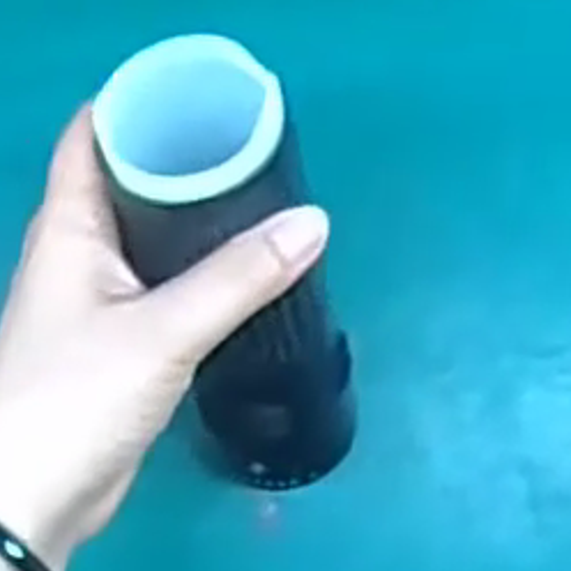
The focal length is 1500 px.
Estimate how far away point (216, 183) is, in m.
0.44
